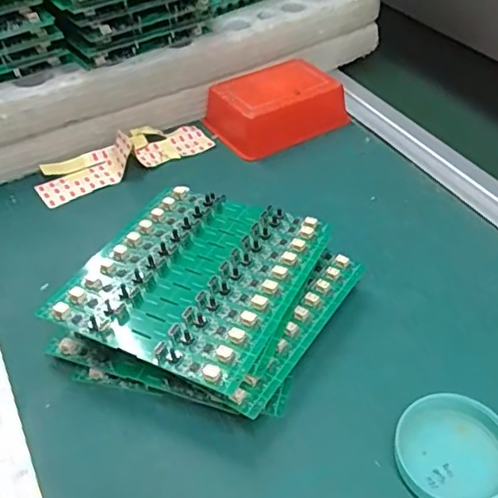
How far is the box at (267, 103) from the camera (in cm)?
55.9
